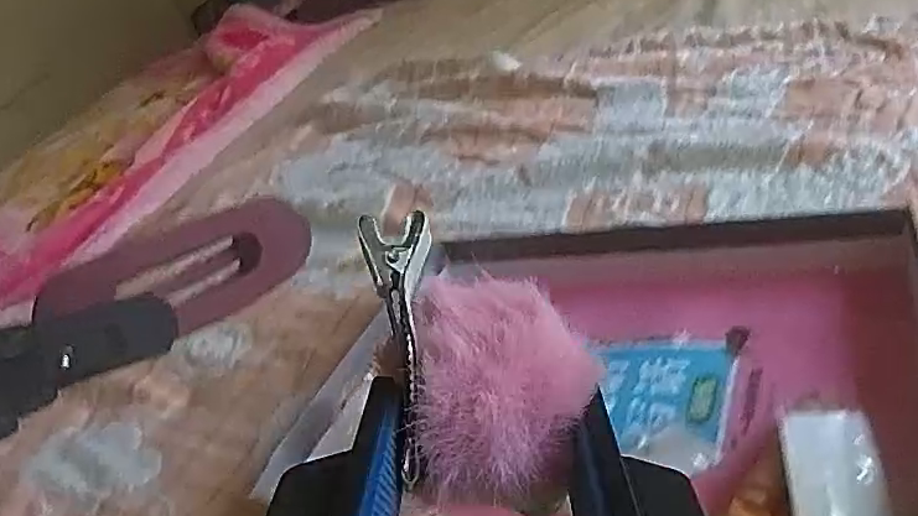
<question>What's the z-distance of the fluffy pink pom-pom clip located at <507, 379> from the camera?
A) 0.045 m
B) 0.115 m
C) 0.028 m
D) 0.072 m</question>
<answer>B)</answer>
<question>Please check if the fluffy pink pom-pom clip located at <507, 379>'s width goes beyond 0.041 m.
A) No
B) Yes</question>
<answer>A)</answer>
